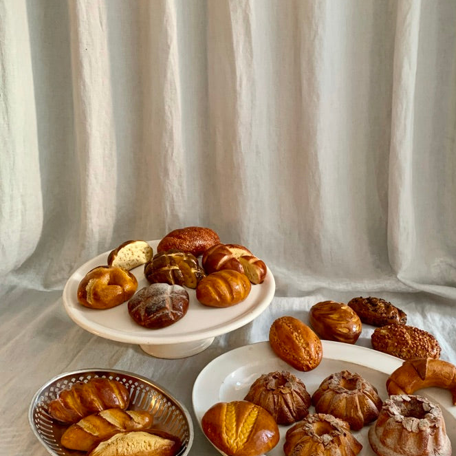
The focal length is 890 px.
Between the brown crusted bun at x=132, y=454 and the small fluted bundt cake at x=410, y=434, the distance is 30.1 centimeters.
The physical length of the twisted bread roll at x=104, y=428 comes to roughly 10.4 centimeters.
Judging by eye, the twisted bread roll at x=104, y=428 is 98.1 centimeters from the camera.
